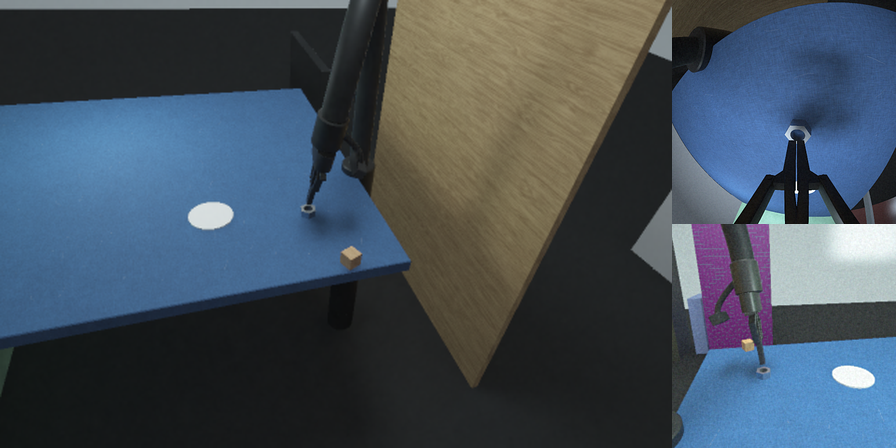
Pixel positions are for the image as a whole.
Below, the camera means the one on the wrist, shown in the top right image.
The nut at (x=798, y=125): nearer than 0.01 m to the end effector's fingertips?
No.
